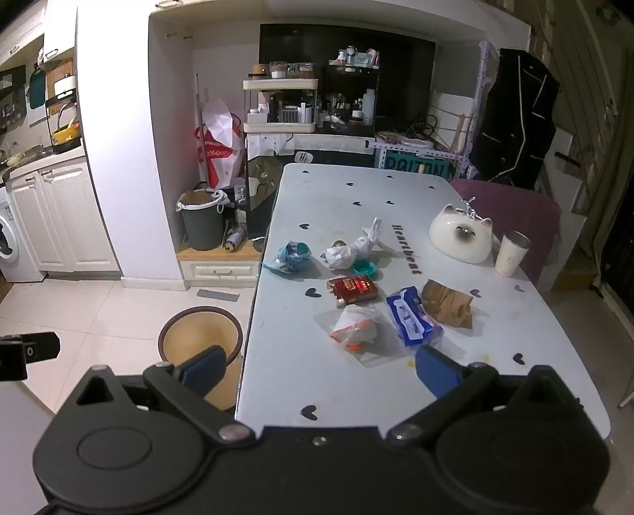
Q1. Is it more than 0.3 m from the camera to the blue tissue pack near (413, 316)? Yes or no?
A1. Yes

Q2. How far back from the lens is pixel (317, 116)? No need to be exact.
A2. 1.18 m

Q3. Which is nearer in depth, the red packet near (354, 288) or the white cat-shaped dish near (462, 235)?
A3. The red packet

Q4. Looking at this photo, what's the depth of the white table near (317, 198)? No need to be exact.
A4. 0.88 m

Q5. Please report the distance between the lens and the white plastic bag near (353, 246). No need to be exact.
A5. 0.61 m

